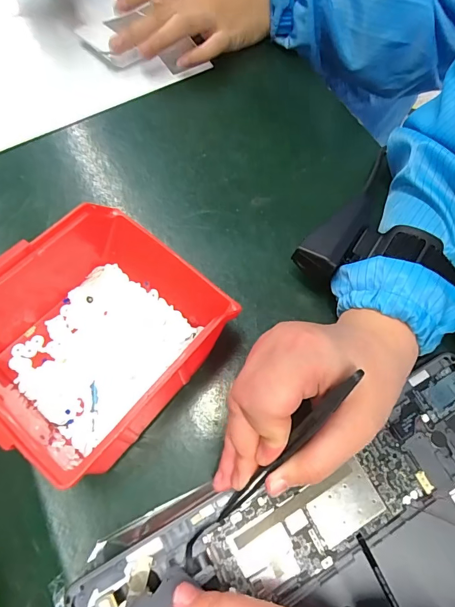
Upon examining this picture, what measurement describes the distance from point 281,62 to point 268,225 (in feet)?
0.635

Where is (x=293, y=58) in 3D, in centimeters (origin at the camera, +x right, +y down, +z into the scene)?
(6.7, -25.1, 38.7)

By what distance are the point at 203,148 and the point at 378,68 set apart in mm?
218

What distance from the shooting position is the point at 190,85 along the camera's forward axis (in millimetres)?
373

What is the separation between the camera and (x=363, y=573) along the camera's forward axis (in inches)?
8.46

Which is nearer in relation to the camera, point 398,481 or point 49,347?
point 398,481

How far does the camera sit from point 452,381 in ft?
0.809

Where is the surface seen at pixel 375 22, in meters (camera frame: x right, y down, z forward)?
(0.144, -0.273, 0.360)

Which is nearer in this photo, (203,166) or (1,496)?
(1,496)

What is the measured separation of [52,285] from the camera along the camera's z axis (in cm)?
29.4

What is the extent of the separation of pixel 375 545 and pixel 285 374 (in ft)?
0.380

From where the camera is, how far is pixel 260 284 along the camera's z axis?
11.79 inches

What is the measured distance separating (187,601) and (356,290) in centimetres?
18.2

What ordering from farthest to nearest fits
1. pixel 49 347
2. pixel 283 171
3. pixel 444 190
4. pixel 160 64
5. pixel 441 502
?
1. pixel 160 64
2. pixel 283 171
3. pixel 49 347
4. pixel 444 190
5. pixel 441 502

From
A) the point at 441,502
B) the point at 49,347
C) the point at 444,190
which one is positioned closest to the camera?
the point at 441,502

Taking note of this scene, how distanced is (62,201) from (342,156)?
0.242 meters

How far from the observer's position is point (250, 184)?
1.093 feet

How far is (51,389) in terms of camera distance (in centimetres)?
26.7

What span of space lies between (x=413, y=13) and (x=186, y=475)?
0.438 meters

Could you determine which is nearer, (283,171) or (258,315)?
(258,315)

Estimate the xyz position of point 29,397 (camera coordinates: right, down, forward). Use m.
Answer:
(-0.127, 0.059, 0.265)

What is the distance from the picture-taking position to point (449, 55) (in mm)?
371

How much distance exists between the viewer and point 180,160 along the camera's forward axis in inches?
13.46
